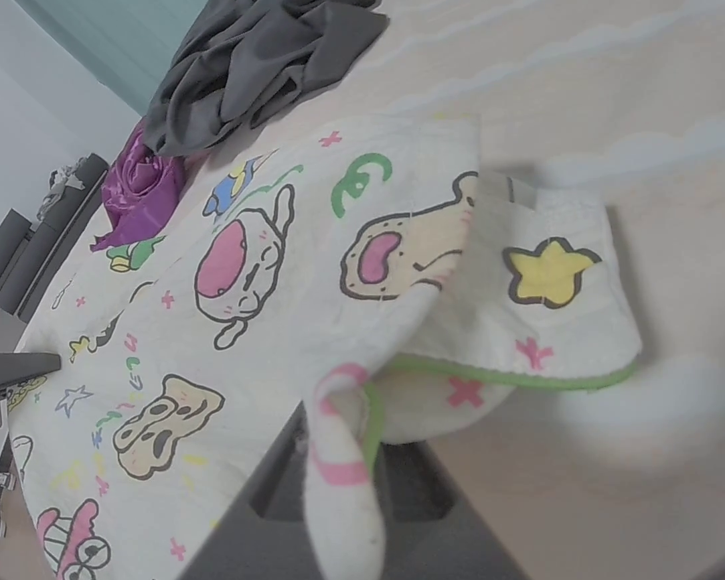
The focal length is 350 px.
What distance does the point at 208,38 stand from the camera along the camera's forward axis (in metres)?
0.312

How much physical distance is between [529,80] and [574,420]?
0.470ft

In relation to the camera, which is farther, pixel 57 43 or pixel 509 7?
pixel 57 43

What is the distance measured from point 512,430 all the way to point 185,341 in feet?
0.367

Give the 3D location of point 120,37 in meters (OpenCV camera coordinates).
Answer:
(-1.495, -1.457, 1.443)

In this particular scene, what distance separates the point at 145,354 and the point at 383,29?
318mm

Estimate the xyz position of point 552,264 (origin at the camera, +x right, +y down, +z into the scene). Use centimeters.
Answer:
(4.8, -0.5, 8.3)

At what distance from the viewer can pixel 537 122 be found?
0.124m

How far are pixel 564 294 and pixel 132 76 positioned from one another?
2.665m

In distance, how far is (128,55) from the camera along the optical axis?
5.157 ft

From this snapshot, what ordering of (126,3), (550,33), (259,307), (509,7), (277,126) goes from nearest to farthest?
(259,307)
(550,33)
(509,7)
(277,126)
(126,3)

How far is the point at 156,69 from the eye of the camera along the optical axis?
1.653 meters

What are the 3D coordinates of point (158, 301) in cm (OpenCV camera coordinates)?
(-8.4, 0.8, 13.3)

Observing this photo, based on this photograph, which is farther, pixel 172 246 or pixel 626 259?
pixel 172 246

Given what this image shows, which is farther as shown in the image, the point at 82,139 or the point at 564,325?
the point at 82,139

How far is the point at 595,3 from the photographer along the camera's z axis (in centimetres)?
12.7

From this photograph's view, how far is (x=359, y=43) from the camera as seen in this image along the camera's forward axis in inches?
10.01

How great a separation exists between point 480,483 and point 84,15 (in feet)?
8.779

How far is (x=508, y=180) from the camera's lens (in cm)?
9.7

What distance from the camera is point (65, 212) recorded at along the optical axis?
68.59 inches

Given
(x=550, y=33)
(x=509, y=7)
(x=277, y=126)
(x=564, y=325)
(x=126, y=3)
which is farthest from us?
(x=126, y=3)

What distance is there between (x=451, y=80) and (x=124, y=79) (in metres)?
2.634

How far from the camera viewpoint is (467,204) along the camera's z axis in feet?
0.246
